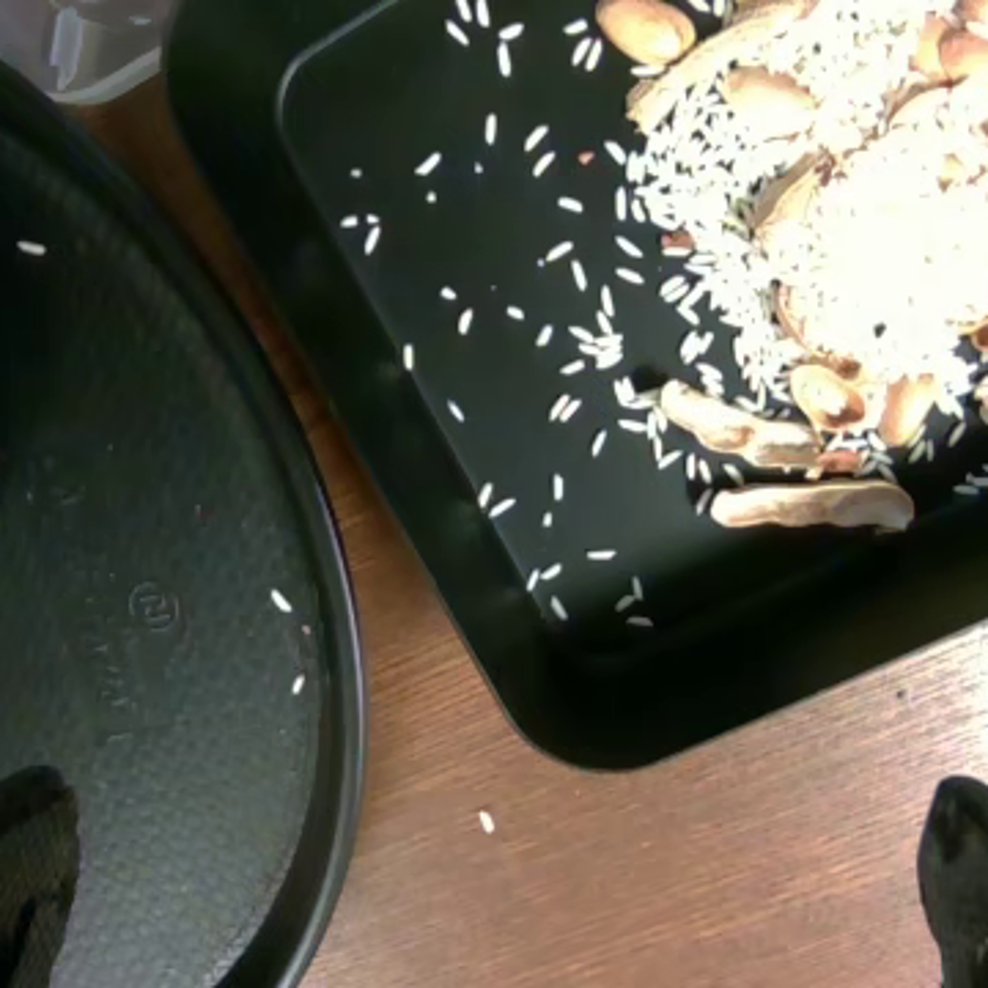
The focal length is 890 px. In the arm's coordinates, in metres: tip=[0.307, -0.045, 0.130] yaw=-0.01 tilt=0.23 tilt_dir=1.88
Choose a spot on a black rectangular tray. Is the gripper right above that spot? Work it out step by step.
Black rectangular tray: at (327, 86)
Going straight down, the gripper lands at: (537, 521)
Gap right in the image ≈ -0.050 m
Gap up in the image ≈ 0.104 m
Image right, in the arm's axes = (cos(yaw), sin(yaw)) = (cos(-0.01), sin(-0.01)) = (1.000, -0.010)
Image up, in the arm's axes = (-sin(yaw), cos(yaw)) = (0.010, 1.000)
Move = gap right * image right + gap up * image up = -0.050 * (1.000, -0.010) + 0.104 * (0.010, 1.000) = (-0.049, 0.104) m
New position = tip + move = (0.307, -0.045) + (-0.049, 0.104) = (0.258, 0.059) m
Distance to move = sqrt((-0.049)^2 + 0.104^2) = 0.115 m
Lined up (within 0.02 m)? 0.115 >= 0.02, so no
